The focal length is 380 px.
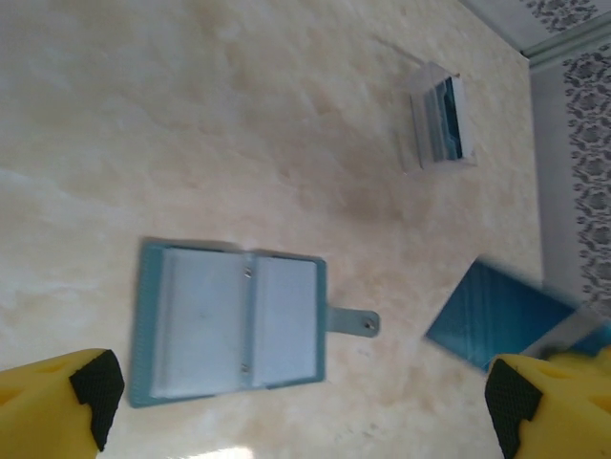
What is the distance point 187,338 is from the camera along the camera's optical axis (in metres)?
0.247

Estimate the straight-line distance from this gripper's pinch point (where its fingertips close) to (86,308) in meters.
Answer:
0.186

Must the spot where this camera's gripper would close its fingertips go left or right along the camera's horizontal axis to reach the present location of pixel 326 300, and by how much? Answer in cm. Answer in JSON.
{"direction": "right", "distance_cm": 2.4}

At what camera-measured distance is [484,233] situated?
0.526 meters

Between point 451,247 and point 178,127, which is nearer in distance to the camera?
point 178,127

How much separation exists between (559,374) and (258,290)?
0.737 ft

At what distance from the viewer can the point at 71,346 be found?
21.9cm

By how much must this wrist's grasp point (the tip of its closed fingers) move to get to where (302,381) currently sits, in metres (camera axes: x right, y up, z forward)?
(0.002, -0.085, 0.209)

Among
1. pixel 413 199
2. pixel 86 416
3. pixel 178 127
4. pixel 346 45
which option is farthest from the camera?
pixel 413 199

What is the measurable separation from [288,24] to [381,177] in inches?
6.90

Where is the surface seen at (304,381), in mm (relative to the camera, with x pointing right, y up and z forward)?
(4, -120, 304)

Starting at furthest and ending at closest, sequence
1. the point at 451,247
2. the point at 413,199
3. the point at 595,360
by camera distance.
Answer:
1. the point at 451,247
2. the point at 413,199
3. the point at 595,360

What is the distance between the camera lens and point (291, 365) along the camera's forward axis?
0.298 metres

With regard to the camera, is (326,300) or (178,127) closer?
(178,127)

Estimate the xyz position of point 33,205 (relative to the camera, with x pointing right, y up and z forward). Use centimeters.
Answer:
(-15.4, 1.6, 21.5)

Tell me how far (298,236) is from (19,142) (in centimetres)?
20.5

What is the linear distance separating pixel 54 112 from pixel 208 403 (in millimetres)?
215

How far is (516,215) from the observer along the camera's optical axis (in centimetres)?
59.4

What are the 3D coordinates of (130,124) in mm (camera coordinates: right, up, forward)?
(-114, 73, 252)

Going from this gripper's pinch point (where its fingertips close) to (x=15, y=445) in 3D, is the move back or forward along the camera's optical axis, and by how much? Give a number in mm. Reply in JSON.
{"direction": "back", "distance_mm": 31}

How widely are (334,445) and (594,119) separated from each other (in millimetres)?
698

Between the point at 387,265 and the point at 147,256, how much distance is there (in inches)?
9.62

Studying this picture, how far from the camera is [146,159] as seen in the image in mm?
256

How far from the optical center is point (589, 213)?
63.9cm

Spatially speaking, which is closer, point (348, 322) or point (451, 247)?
point (348, 322)

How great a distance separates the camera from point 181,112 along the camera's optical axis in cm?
27.5

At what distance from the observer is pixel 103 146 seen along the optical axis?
9.48 inches
